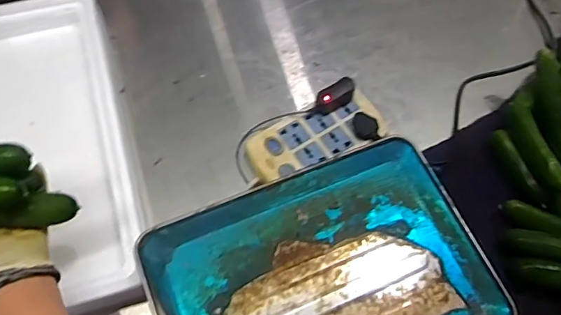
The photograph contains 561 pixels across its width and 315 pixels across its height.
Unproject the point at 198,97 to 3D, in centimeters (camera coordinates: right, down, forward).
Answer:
(-12.1, -8.9, 73.8)

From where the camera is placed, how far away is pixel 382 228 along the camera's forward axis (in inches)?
20.67

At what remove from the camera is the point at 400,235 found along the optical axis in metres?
0.524

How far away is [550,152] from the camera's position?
2.036 ft

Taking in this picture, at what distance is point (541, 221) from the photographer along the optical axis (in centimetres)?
59.7

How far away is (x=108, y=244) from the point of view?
1.929ft

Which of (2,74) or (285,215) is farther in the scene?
(2,74)

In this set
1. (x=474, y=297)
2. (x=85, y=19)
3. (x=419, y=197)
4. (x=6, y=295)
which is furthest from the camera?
(x=85, y=19)

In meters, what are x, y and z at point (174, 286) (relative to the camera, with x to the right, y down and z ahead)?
(-0.106, 0.130, 0.490)

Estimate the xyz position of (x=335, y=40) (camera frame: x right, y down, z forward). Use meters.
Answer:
(0.089, -0.185, 0.786)

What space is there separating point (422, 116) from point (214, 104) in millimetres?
307

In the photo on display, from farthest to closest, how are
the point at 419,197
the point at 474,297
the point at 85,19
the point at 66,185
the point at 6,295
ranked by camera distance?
1. the point at 85,19
2. the point at 66,185
3. the point at 419,197
4. the point at 474,297
5. the point at 6,295

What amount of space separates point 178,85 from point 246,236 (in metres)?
0.307

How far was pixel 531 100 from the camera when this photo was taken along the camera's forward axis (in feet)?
2.176

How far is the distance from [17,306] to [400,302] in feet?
1.171

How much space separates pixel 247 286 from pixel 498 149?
0.394 meters

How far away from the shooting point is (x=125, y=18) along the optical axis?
1.046 m

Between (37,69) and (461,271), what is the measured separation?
61.4 centimetres

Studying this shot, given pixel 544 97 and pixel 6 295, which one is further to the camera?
pixel 544 97

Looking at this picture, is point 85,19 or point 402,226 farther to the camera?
point 85,19

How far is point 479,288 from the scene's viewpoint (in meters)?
0.497

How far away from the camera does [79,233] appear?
1.938ft

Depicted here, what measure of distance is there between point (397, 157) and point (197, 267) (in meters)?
0.253
